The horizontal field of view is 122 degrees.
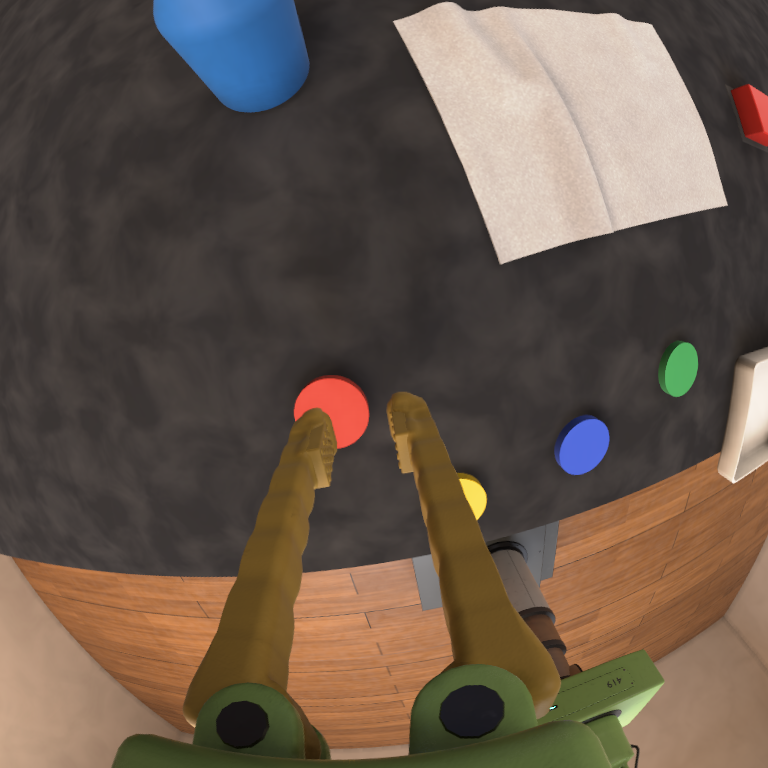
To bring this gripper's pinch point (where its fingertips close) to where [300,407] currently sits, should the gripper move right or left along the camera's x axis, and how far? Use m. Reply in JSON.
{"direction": "left", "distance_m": 0.038}

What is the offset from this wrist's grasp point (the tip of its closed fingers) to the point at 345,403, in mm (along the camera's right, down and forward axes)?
(-11, -9, 35)

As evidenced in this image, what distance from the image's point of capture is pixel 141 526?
0.237 m

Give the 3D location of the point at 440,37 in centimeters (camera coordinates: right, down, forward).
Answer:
(3.5, -21.3, 14.6)

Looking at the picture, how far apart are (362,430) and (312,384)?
4.0 centimetres

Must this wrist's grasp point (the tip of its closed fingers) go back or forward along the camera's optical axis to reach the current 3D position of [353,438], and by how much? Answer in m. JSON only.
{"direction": "forward", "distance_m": 0.041}

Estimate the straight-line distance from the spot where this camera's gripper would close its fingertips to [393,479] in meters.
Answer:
0.075

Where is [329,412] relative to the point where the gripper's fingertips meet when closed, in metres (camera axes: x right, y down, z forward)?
(-0.021, -0.004, 0.036)

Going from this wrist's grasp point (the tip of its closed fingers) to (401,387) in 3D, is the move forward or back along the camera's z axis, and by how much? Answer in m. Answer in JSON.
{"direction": "forward", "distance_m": 0.042}

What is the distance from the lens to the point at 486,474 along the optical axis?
0.235 metres

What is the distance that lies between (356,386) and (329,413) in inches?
0.88

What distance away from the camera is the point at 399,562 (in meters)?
1.224

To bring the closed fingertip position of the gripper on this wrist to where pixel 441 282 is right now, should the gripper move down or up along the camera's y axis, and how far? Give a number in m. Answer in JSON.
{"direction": "up", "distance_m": 0.078}

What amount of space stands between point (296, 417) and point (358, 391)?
0.132ft

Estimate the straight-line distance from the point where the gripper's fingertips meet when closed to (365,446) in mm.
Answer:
55

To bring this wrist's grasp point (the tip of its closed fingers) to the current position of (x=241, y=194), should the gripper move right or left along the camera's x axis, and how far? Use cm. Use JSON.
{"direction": "left", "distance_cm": 7.2}

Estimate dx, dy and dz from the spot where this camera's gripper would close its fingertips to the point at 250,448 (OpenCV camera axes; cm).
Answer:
(-7.6, 2.1, 4.9)

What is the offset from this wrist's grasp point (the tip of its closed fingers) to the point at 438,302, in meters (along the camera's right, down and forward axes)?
(0.042, -0.067, 0.029)

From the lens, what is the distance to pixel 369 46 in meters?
0.152

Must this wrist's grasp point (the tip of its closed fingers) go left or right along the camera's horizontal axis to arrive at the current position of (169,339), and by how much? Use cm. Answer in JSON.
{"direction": "left", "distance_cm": 12.4}
